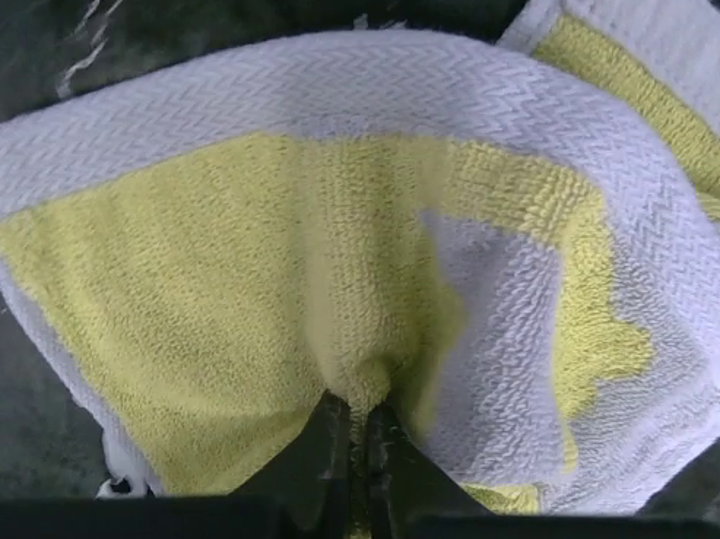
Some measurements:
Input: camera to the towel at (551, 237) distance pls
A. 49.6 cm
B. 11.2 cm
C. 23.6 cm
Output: B. 11.2 cm
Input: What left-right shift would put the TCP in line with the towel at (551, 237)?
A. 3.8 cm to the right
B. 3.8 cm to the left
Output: A. 3.8 cm to the right
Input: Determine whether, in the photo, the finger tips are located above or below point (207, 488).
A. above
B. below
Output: A. above
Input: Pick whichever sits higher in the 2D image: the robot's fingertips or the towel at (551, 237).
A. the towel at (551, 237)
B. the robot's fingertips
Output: A. the towel at (551, 237)
